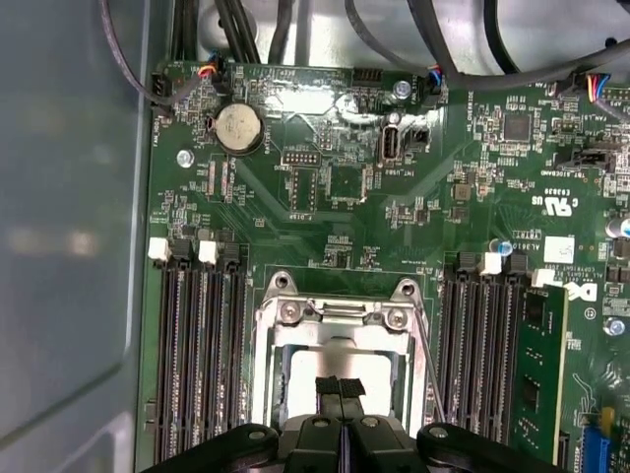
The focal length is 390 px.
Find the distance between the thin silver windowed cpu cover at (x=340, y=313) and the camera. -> 16.8 centimetres
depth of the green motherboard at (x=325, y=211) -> 17.3 centimetres
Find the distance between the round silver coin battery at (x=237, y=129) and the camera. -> 16.7 centimetres
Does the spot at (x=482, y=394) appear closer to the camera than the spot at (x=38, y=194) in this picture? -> No
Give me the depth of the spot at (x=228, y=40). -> 18.4 centimetres
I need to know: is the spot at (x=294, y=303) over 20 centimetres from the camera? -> No
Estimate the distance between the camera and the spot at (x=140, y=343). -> 17.3 centimetres
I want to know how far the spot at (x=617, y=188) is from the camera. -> 17.1 centimetres
